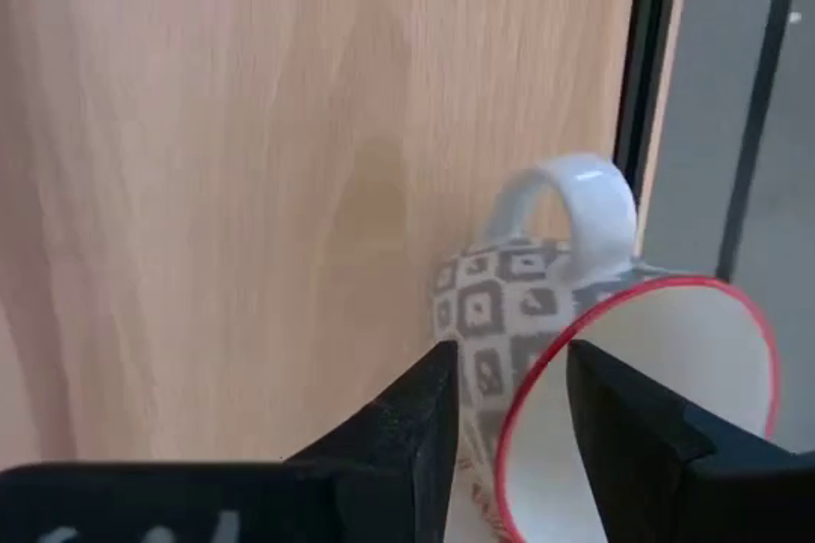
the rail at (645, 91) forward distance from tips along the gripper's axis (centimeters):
16.4
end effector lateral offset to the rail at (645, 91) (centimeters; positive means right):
7.5
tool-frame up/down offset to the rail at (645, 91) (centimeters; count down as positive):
-5.6
